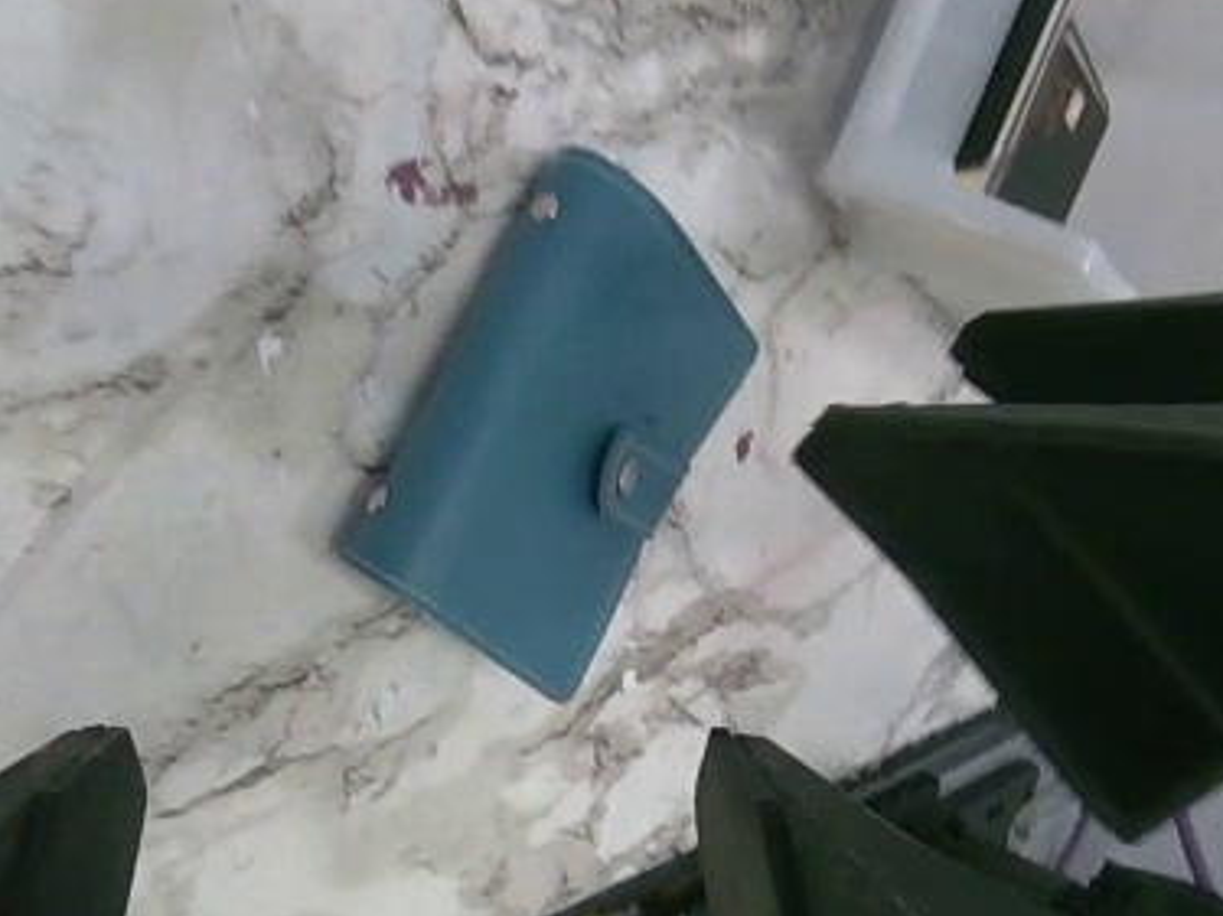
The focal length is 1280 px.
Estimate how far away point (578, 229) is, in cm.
27.5
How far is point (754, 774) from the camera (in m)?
0.13
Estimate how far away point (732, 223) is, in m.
0.34
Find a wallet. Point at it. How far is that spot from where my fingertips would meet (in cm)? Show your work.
Where the fingertips would meet: at (415, 761), depth ~ 14.9 cm
Wallet: at (598, 356), depth ~ 28.5 cm
Forward = object depth - fingertip depth = 28.5 - 14.9 = 13.6 cm
Right of the fingertips ~ 3.4 cm
Down from the fingertips ~ -7.3 cm
Straight-line distance = sqrt(forward**2 + right**2 + down**2) = sqrt(13.6**2 + 3.4**2 + (-7.3)**2) = 15.8 cm
